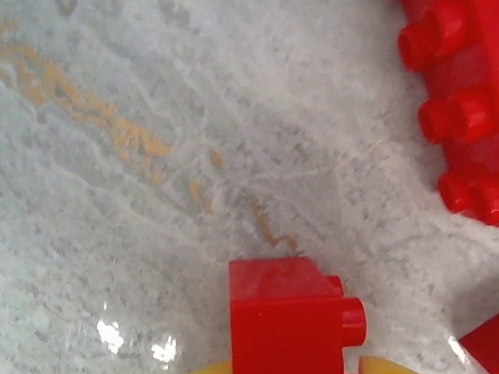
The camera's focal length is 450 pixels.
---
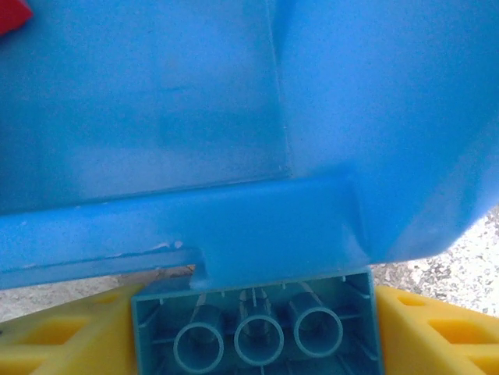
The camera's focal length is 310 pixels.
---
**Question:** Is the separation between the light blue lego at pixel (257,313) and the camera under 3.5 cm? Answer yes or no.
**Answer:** no

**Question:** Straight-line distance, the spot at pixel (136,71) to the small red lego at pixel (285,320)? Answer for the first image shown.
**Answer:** 6.5 cm

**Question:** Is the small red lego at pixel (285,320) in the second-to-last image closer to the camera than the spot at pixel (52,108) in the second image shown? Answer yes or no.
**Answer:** yes

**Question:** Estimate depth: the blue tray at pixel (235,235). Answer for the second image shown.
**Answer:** 4.8 cm

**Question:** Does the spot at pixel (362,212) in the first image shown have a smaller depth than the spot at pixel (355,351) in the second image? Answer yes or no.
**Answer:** no

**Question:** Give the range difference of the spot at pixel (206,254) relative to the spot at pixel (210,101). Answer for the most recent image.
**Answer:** -5.5 cm

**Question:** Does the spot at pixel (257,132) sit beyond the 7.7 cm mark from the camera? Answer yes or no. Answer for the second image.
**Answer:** yes

